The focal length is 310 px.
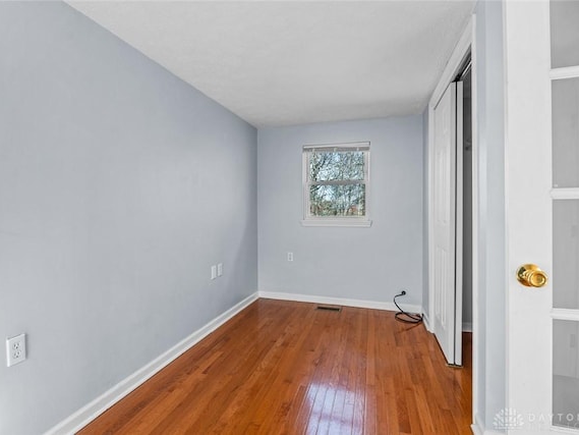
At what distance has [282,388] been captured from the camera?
2043mm

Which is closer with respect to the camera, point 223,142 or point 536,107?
point 536,107

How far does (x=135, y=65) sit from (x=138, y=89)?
0.15 meters

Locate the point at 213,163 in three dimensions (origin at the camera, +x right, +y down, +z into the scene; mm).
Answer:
(-759, -535, 3046)

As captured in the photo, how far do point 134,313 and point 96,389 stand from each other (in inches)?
18.4

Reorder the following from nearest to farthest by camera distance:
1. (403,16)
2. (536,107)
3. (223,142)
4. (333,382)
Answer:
(536,107) < (403,16) < (333,382) < (223,142)

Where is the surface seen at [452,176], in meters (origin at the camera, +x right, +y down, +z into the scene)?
(1.24, -0.31, 2.39)

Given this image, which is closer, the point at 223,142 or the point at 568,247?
the point at 568,247

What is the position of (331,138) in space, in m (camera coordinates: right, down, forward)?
(0.51, -0.98, 3.82)

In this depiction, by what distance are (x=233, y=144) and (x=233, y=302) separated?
1764mm

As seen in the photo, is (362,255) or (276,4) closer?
(276,4)

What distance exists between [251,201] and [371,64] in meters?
2.17

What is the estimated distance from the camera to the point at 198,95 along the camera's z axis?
278 centimetres

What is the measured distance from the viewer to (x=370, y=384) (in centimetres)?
210

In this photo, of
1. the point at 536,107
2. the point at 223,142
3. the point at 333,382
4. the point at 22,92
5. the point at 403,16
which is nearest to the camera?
the point at 536,107

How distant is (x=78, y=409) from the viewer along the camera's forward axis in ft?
5.43

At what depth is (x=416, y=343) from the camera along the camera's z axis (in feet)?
9.06

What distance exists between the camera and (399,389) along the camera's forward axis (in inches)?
80.7

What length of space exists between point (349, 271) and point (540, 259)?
2.76 metres

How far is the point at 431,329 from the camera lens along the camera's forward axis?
2.98m

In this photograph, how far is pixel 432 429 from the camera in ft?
5.50

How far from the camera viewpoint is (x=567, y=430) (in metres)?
1.14

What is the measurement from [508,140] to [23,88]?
2028 mm
